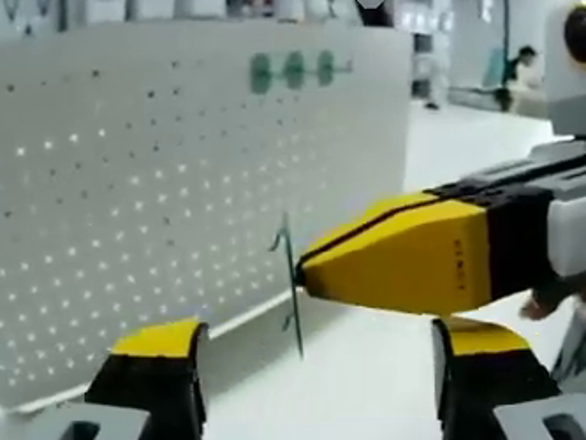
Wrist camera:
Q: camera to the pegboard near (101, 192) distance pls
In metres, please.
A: Looks like 0.31 metres.
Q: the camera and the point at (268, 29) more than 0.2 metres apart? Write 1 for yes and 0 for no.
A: 1
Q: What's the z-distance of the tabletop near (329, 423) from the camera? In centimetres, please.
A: Estimated at 35 centimetres.
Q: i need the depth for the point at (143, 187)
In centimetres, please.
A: It's 34 centimetres away.
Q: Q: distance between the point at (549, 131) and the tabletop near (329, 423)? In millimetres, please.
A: approx 1627 millimetres
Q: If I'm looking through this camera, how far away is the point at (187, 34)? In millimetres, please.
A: About 309 millimetres.
